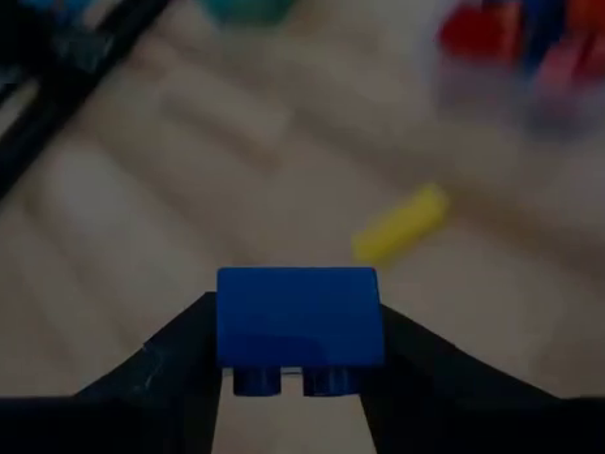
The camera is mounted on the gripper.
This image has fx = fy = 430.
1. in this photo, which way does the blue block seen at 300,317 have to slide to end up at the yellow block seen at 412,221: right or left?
right
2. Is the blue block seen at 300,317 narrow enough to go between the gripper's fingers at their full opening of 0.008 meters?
no
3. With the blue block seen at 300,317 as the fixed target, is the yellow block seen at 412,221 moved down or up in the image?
down
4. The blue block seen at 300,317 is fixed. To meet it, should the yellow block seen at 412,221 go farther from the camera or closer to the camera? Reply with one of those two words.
closer
